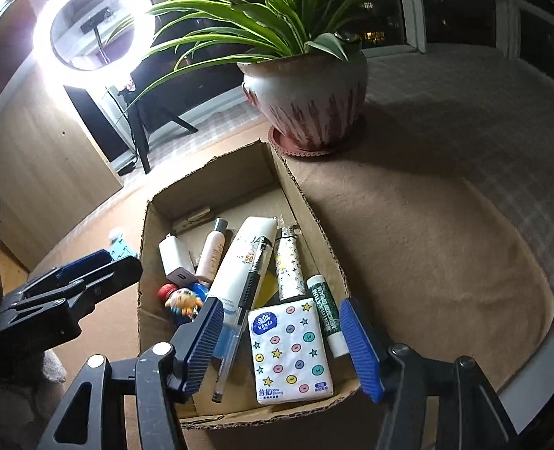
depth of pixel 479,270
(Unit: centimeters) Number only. 16.8
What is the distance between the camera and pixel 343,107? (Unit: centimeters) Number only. 24.9
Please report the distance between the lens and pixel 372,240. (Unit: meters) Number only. 0.224
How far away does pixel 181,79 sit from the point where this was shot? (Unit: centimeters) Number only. 49.0
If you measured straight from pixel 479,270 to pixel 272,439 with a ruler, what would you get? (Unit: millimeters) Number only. 246
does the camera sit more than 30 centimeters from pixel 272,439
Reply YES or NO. NO
